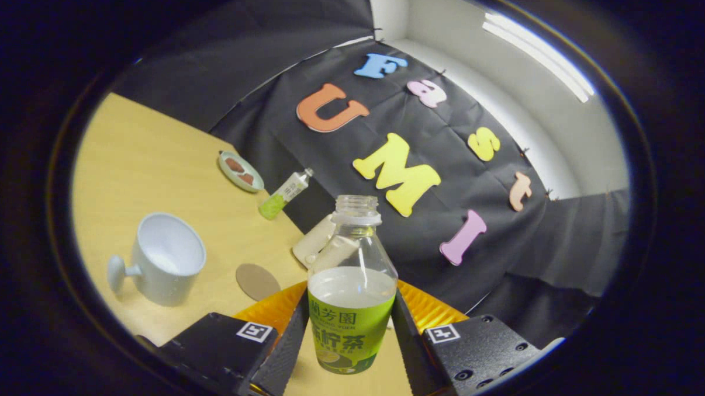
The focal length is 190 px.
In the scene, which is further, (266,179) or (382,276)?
(266,179)

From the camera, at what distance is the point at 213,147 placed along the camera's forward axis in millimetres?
589

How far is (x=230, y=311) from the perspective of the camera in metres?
0.166

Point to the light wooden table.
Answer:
[131,161]

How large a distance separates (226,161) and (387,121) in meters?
0.720

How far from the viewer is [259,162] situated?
764 millimetres

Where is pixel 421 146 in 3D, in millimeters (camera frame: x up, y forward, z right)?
(286, 825, 328)

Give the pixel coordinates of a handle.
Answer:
(116, 274)

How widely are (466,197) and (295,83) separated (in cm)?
111.3

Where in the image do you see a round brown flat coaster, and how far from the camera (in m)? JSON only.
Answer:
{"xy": [257, 281], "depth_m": 0.281}

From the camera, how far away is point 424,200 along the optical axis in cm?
79.9

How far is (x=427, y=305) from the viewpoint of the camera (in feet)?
0.291

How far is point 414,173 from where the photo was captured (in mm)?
808

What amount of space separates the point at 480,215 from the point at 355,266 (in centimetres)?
94.4

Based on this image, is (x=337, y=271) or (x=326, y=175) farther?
(x=326, y=175)

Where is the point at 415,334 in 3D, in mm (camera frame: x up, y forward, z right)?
(-74, 62, 30)

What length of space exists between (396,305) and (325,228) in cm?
37.9

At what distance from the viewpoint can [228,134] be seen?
762 millimetres

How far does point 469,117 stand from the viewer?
2.831ft
